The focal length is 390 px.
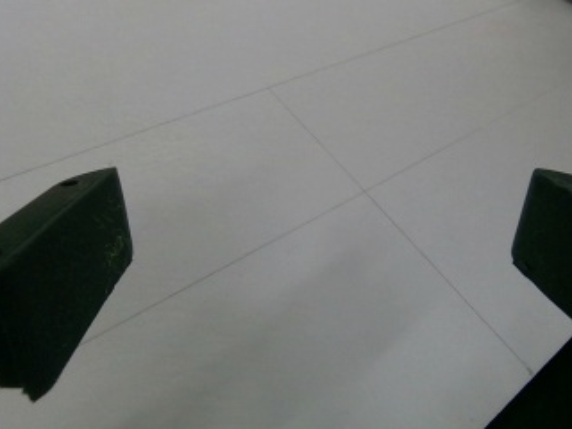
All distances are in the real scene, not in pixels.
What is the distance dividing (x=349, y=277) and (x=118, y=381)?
0.327 feet

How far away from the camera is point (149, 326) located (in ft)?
0.503

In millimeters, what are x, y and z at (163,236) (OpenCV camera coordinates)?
(-55, 10, 175)

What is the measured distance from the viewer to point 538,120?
0.248m

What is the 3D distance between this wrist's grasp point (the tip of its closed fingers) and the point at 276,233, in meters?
0.077

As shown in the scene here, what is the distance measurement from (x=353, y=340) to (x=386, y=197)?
0.078 metres

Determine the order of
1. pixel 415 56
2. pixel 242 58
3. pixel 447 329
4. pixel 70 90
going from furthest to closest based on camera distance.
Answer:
pixel 415 56 → pixel 242 58 → pixel 70 90 → pixel 447 329

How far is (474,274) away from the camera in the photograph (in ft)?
0.593

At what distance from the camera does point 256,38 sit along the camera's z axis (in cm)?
26.8

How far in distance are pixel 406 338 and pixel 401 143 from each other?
0.373 feet

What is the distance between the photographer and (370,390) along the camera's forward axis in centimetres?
14.8

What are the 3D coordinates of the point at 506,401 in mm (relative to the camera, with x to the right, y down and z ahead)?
(87, 74, 150)

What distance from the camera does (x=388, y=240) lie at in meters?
0.186

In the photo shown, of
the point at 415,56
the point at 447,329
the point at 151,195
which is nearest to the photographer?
the point at 447,329

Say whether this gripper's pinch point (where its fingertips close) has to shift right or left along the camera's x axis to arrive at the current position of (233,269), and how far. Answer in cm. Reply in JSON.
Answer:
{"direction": "left", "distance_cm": 3.1}

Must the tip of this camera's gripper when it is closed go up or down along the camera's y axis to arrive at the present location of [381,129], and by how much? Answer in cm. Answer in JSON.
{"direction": "up", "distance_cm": 4.6}

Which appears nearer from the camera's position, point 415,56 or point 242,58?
point 242,58

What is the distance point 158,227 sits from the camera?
178mm

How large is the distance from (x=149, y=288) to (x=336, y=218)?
9.1cm

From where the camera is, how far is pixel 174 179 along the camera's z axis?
19.3 centimetres

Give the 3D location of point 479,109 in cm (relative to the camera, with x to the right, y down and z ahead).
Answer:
(12.6, -6.8, 24.8)

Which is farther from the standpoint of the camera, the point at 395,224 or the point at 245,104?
the point at 245,104

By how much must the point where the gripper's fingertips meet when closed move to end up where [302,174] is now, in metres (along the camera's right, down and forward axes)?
(0.001, -0.016, 0.096)

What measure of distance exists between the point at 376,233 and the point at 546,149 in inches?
5.31

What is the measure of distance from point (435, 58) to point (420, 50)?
0.039ft

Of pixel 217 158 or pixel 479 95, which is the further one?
pixel 479 95

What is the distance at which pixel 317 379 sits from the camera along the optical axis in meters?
0.148
